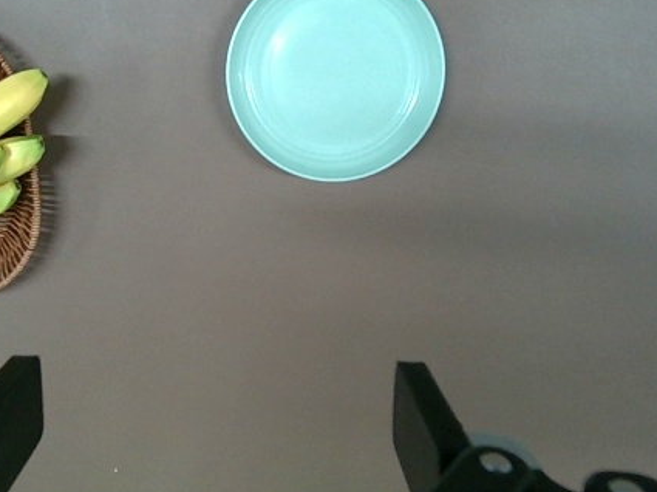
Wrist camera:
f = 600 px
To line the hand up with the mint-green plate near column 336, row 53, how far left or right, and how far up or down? right by 83 millimetres; up by 135 millimetres
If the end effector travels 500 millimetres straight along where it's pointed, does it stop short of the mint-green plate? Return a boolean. false
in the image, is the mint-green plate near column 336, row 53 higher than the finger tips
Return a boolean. true
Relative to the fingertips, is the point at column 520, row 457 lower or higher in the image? lower
